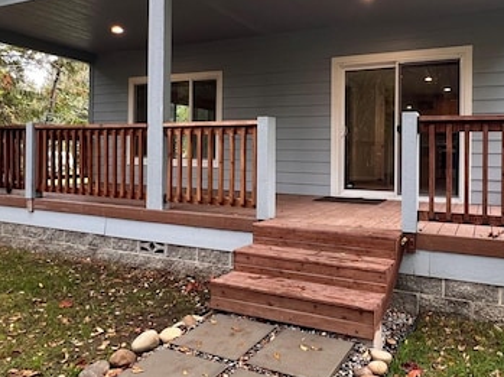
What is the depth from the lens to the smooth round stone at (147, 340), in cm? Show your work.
Opposite edges: (131, 350), (158, 333)
Real size across the line of sight ≈ 21.4 cm
Size in pixels = √((158 - 131)² + (350 - 333)²) = 32 px
Focal length ≈ 430 px
Distance = focal length · real size / size in pixels = 430 · 21.4 / 32 = 287.6 cm
